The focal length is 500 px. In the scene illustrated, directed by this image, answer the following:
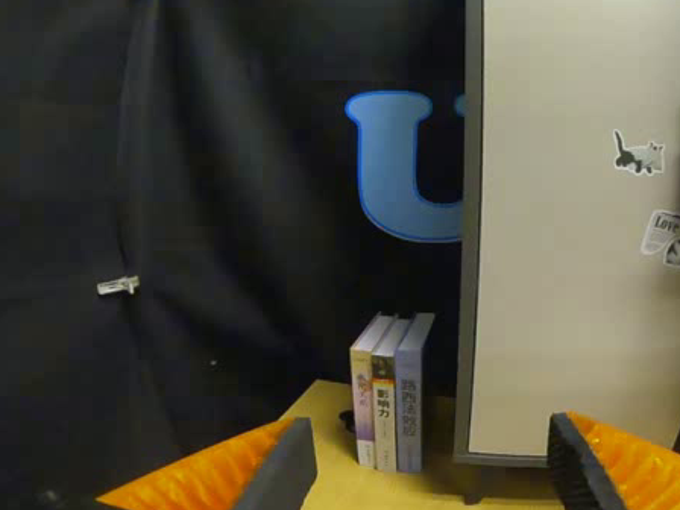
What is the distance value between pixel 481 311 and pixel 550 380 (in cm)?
12.1

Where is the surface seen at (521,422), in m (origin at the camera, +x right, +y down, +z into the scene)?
(0.200, 0.229, 0.509)

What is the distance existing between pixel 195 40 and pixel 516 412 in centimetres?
95.5

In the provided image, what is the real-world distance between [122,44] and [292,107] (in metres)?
0.426

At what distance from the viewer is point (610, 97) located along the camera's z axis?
381 millimetres

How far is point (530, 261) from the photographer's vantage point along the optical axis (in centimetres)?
45.5

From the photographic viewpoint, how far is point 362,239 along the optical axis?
3.143ft

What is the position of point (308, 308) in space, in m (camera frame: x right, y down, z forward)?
(-0.068, 0.131, 1.033)

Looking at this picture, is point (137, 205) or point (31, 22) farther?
point (137, 205)

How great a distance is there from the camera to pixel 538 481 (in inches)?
24.19

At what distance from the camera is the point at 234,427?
116.6 centimetres

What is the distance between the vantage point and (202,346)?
1.107 m

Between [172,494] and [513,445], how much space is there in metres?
0.520

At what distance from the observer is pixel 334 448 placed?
763 millimetres

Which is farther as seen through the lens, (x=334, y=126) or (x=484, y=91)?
(x=334, y=126)

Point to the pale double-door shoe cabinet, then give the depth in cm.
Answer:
[594, 175], 40.8 cm

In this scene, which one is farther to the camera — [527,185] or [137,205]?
[137,205]

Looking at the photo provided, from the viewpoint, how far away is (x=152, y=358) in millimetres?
1082
